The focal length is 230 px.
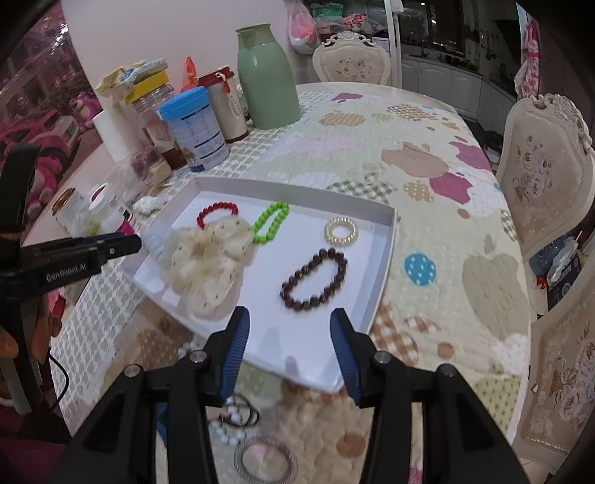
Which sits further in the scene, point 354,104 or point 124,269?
point 354,104

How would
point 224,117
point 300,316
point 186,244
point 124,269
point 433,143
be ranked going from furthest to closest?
point 224,117 → point 433,143 → point 124,269 → point 186,244 → point 300,316

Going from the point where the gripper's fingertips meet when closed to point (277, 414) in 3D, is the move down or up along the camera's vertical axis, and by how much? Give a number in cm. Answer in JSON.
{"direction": "down", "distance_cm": 10.8}

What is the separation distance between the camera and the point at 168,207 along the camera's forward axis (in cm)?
34.2

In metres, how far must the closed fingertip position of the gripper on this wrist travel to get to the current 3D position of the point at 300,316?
0.096

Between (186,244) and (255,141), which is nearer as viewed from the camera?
(186,244)

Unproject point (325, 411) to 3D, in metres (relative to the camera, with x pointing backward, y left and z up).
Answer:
(-0.164, -0.034, -0.138)

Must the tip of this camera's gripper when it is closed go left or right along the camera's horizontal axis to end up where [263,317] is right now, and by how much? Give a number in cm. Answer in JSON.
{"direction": "left", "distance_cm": 2.5}

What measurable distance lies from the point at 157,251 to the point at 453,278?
0.372 m

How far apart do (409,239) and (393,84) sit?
1.517 meters

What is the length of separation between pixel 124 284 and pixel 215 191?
225 mm

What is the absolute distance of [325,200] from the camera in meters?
0.285

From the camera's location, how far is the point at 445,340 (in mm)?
172

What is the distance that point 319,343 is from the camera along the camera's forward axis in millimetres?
202

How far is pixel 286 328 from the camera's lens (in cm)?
21.6

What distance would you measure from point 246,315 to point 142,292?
0.841 ft

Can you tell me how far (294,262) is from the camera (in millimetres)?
259

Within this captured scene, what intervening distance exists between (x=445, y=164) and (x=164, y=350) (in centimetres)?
52.3

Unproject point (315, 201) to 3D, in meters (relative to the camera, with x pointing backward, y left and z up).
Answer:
(-0.293, -0.037, 0.070)

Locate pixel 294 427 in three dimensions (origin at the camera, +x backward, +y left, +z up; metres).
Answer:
(-0.160, -0.007, -0.153)

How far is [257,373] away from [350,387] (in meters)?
0.145

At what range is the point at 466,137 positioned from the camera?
36.4 centimetres

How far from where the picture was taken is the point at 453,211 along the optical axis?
257 millimetres

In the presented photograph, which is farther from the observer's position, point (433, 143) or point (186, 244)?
point (433, 143)

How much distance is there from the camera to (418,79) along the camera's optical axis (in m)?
1.880

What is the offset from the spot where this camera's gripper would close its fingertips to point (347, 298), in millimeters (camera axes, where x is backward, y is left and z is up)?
(-92, -60, -8)

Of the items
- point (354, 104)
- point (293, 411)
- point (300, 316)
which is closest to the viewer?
point (293, 411)
